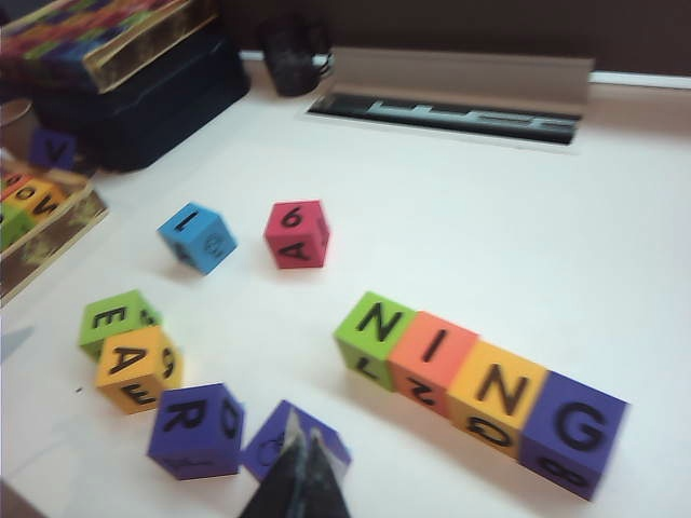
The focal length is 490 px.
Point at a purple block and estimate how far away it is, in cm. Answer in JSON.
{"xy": [569, 432], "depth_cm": 30.4}
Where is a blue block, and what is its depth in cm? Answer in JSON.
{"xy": [198, 236], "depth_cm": 51.4}
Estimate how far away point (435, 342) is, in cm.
36.5
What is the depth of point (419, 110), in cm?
68.3
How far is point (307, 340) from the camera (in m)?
0.454
